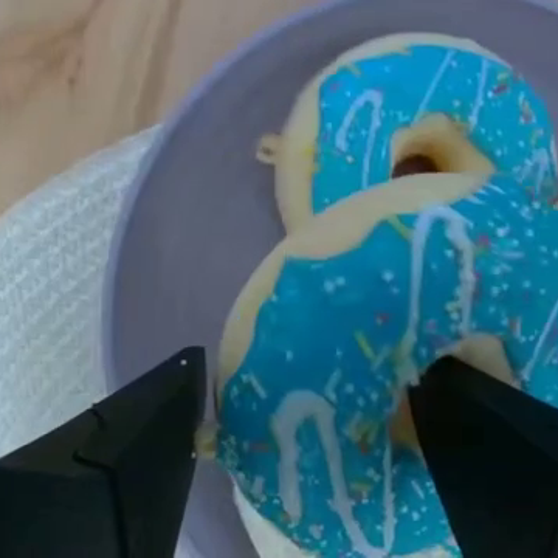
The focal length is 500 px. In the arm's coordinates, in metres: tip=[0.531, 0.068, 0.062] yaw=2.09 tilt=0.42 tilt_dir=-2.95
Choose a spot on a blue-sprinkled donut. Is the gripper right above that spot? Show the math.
Blue-sprinkled donut: at (397, 278)
Where the gripper would land: (312, 372)
Error right in the image ≈ 0.010 m
Error up in the image ≈ 0.019 m
Image right, in the arm's axes = (cos(yaw), sin(yaw)) = (cos(2.09), sin(2.09)) = (-0.496, 0.868)
Image up, in the arm's axes = (-sin(yaw), cos(yaw)) = (-0.868, -0.496)
Move = error right * image right + error up * image up = 0.010 * (-0.496, 0.868) + 0.019 * (-0.868, -0.496) = (-0.021, -0.001) m
Goal = tip + move = (0.531, 0.068) + (-0.021, -0.001) = (0.510, 0.067) m
Length of the move = sqrt((-0.021)^2 + (-0.001)^2) = 0.021 m
Lined up (within 0.02 m)? 0.021 >= 0.02, so no
